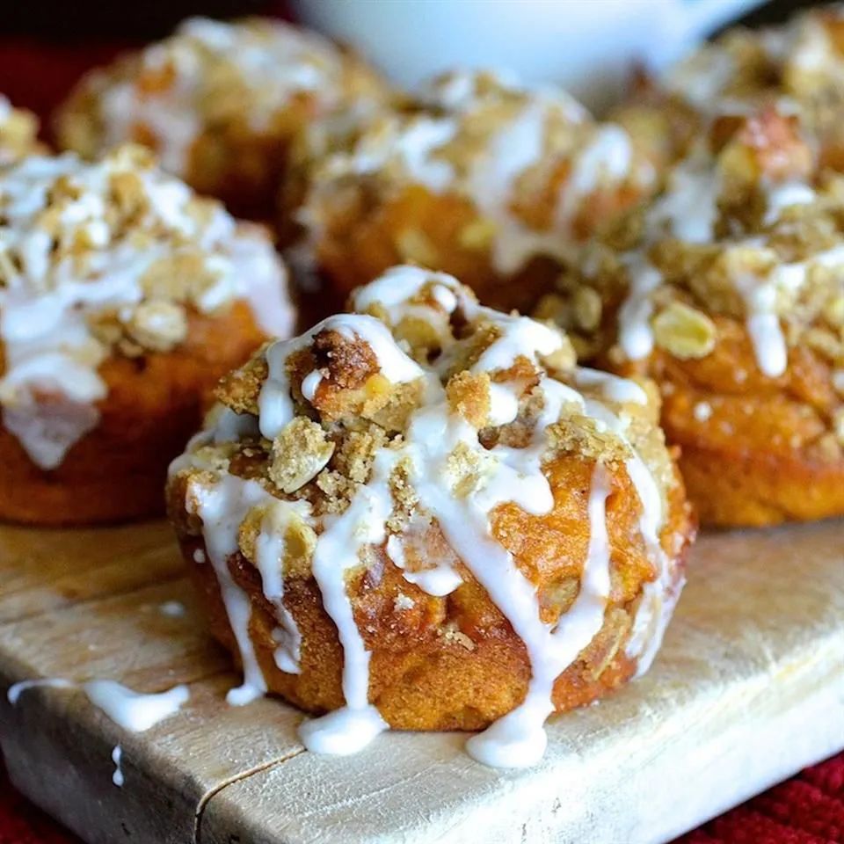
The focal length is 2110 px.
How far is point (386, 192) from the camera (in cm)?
42.3
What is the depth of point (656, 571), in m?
0.305
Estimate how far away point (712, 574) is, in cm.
34.1
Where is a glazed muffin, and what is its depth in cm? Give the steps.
Pixel: (432, 523)
Edges: (171, 470), (681, 569)
Span in pixels = √((681 − 171)² + (569 − 470)²) = 520 px
True span ≈ 7.3 cm
Depth = focal length × true span / span in pixels = 2110 × 7.3 / 520 = 29.6 cm
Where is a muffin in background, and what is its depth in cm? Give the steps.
Pixel: (473, 190)
Edges: (299, 221), (644, 158)
Span in pixels = √((644 − 299)² + (221 − 158)²) = 351 px
True span ≈ 7.1 cm
Depth = focal length × true span / span in pixels = 2110 × 7.1 / 351 = 42.7 cm
